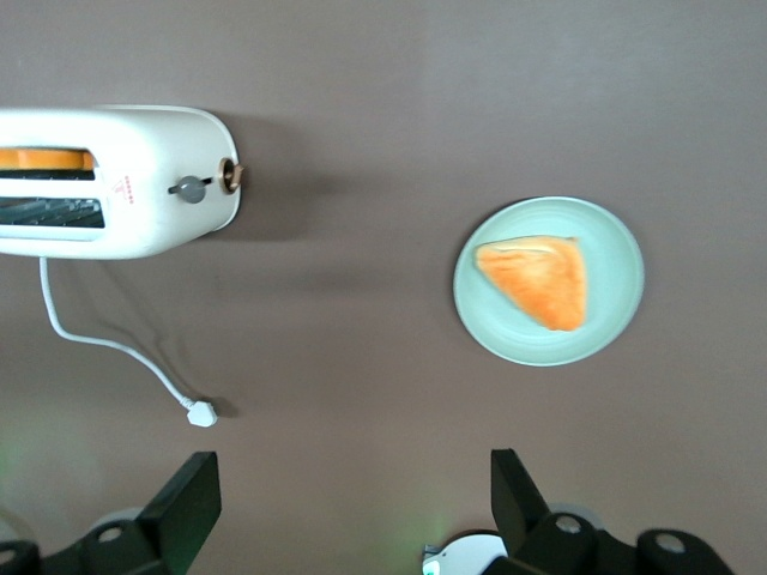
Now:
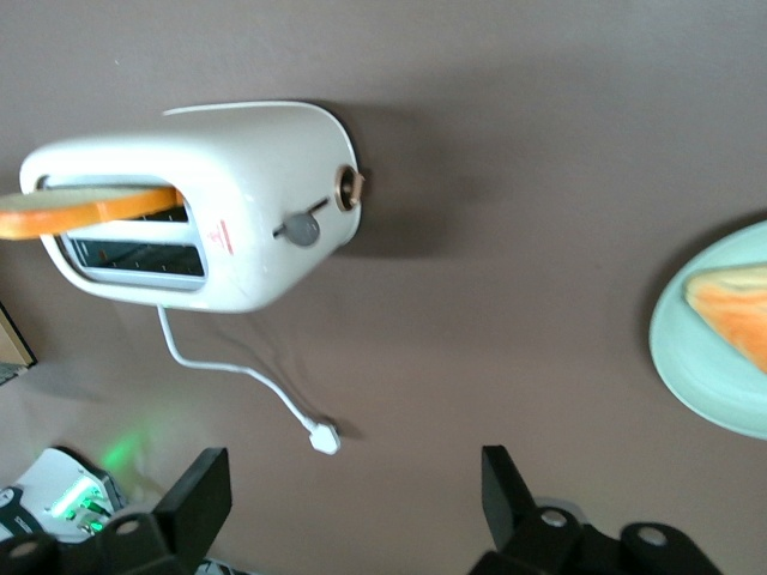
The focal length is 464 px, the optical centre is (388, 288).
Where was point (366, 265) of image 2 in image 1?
[243, 247]
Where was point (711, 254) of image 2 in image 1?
[484, 228]
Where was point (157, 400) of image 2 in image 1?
[20, 402]
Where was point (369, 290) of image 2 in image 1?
[245, 270]
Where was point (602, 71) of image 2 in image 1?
[410, 103]
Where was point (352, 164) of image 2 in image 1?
[234, 159]
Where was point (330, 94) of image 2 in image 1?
[217, 105]
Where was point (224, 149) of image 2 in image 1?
[132, 123]
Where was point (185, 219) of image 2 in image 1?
[91, 178]
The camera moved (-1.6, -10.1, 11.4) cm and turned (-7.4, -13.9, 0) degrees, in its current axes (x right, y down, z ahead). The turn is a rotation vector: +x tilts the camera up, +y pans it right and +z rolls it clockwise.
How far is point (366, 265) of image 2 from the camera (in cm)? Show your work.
In image 1: (243, 247)
Lens distortion: small
Without the rotation = (243, 247) rotated by (7.4, 13.9, 0) degrees = (359, 188)
Shift in y = 188 - 265 = -77 px
Pixels from centre = 188 - 288 = -100 px
Depth = (focal length · move down - pixels from centre · move ahead) / shift = (464 · (-10.1) - (-100) · 11.4) / (-77) = (-4686.4 - (-1140)) / (-77) = -3546.4 / (-77) = 46.1 cm
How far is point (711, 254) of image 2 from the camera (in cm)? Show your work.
In image 1: (484, 228)
Lens distortion: small
Without the rotation = (484, 228) rotated by (7.4, 13.9, 0) degrees = (615, 157)
Shift in y = 157 - 254 = -97 px
Pixels from centre = 157 - 288 = -131 px
Depth = (focal length · move down - pixels from centre · move ahead) / shift = (464 · (-10.1) - (-131) · 11.4) / (-97) = (-4686.4 - (-1493.4)) / (-97) = -3193 / (-97) = 32.9 cm
